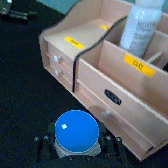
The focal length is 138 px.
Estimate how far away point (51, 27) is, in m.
0.289
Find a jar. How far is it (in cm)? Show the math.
Position in the image: (76, 130)
Opposite edges: (54, 134), (99, 132)
Size in the image = sqrt((99 - 54)^2 + (134 - 132)^2) = 45 px
Actual size: about 4.7 cm
Distance = focal length * actual size / size in the image = 138 * 4.7 / 45 = 14.4 cm
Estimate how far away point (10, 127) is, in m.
0.242
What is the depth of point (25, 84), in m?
0.310
